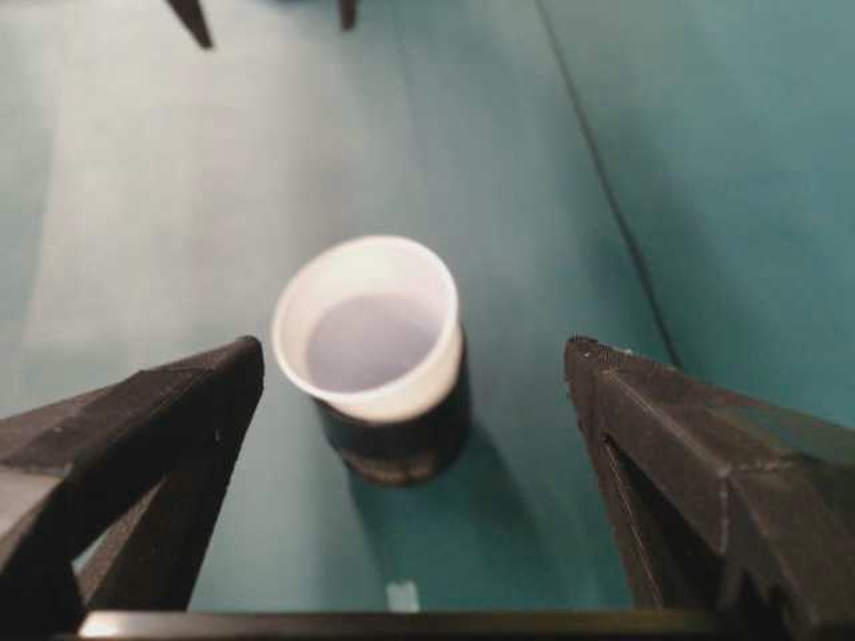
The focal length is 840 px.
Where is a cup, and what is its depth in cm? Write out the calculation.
Pixel: (366, 319)
Endpoints: (354, 239), (388, 484)
Span in pixels = sqrt((388 - 354)**2 + (484 - 239)**2) = 247 px
True span ~ 11.1 cm
Distance = focal length * true span / span in pixels = 840 * 11.1 / 247 = 37.7 cm
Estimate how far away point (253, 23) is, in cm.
60.4
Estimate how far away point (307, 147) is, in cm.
52.5
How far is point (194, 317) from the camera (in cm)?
45.7
